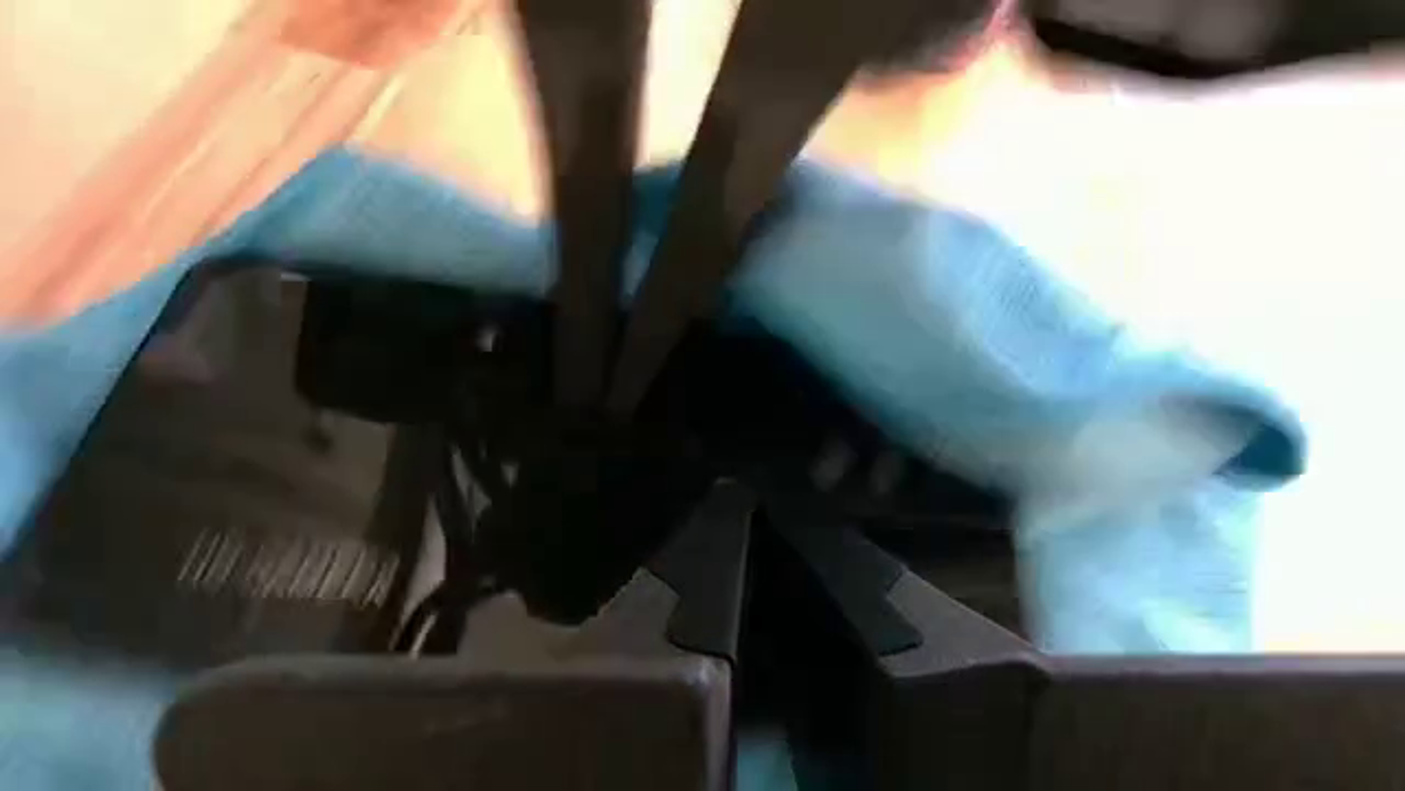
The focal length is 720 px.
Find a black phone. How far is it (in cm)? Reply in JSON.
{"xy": [227, 530], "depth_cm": 10.3}
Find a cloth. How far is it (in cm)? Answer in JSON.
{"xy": [1133, 442], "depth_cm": 12.5}
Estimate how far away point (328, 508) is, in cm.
10.6
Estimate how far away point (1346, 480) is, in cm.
16.0
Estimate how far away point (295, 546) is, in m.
0.103
